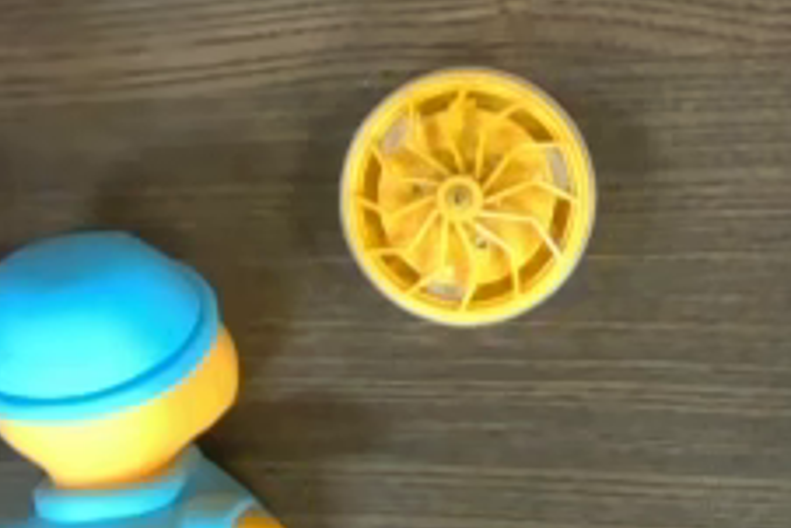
Prompt: If the aim is to nudge the yellow disc so it ends up further from the blue hat, should the gripper contact the yellow disc on its right or left side from the camera's perspective?
Response: left

Prompt: Would moving the blue hat a bit to the left, as the camera sees it, bring it sideways closer to the yellow disc?
Response: no

